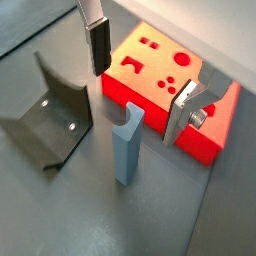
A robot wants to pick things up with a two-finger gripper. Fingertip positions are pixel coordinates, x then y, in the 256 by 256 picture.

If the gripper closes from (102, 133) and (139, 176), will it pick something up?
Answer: Yes

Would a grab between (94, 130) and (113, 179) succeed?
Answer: No

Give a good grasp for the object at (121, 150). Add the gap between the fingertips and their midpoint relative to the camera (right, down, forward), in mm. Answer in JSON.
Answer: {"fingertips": [[121, 116], [143, 160]], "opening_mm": 58, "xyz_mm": [9, 8, 203]}

